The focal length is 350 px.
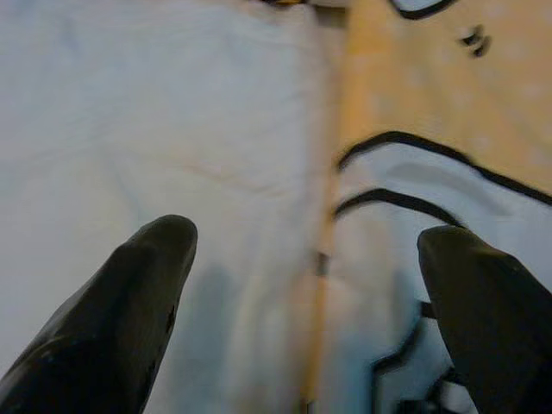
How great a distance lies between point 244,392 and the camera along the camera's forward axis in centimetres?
14.2

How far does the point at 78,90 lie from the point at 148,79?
39 mm

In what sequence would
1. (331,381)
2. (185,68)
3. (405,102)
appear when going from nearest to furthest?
(331,381)
(405,102)
(185,68)

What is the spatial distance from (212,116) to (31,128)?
9.3 centimetres

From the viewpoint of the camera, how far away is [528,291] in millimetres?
65

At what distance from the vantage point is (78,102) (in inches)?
7.65

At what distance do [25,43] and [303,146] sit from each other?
0.606 ft

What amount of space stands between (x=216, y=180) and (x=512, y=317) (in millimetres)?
138

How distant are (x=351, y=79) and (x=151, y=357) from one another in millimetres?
145

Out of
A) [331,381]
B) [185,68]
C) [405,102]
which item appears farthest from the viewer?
[185,68]

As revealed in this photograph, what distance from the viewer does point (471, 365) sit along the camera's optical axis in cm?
7.5

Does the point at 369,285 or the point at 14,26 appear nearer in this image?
the point at 369,285

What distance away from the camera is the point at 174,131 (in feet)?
0.618

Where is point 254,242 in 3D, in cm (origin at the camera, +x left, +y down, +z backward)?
(1.1, 1.6, -16.3)

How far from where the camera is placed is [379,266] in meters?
0.143

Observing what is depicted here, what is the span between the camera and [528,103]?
186mm

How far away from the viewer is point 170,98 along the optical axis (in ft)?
0.658

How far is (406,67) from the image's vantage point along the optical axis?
175 millimetres

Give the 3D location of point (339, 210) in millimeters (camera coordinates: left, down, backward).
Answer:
(-26, 1, -148)

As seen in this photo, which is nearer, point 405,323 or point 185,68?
point 405,323

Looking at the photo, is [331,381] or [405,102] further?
[405,102]

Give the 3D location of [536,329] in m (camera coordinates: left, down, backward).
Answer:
(-0.043, 0.020, -0.059)

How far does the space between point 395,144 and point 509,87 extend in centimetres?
8.3
